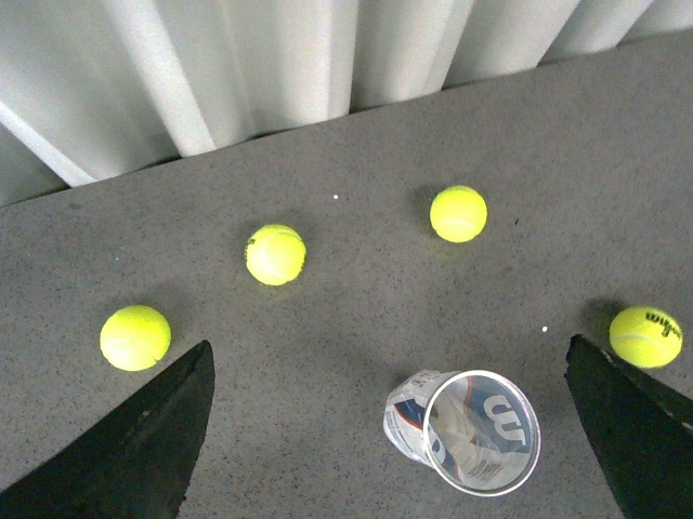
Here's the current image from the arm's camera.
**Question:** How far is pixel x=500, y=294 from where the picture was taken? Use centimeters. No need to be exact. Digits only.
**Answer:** 51

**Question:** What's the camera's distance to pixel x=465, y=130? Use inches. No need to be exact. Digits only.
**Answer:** 24

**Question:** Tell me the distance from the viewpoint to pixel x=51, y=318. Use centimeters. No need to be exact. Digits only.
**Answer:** 46

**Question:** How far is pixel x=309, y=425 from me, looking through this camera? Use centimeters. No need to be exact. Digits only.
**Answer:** 44

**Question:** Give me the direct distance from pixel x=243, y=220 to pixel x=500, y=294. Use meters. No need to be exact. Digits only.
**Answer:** 0.32

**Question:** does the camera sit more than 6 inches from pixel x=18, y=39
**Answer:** yes

